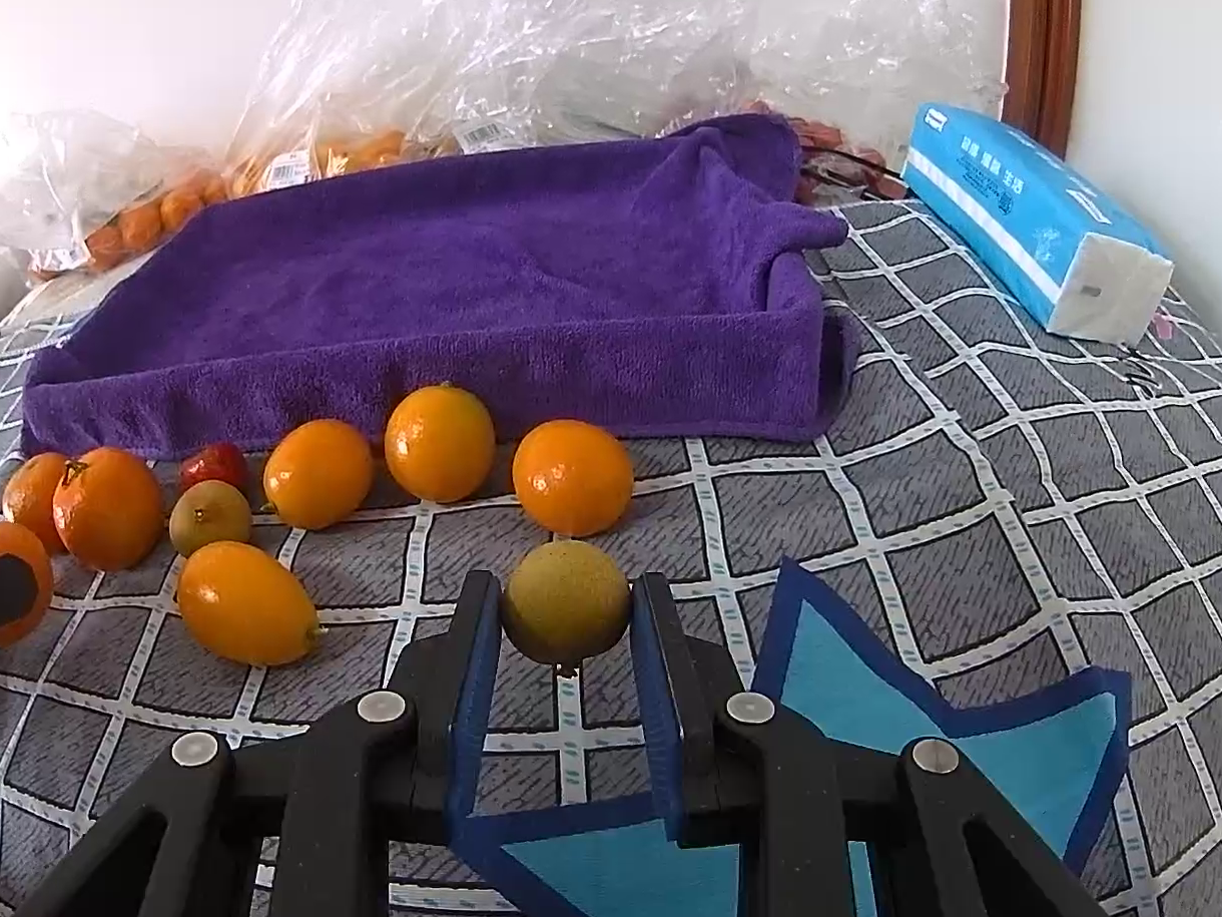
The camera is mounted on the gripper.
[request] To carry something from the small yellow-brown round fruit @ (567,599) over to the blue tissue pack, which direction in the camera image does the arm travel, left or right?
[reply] right
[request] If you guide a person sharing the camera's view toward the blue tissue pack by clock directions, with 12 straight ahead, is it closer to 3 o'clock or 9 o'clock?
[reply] 3 o'clock
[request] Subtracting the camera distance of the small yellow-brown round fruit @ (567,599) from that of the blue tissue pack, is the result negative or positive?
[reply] positive
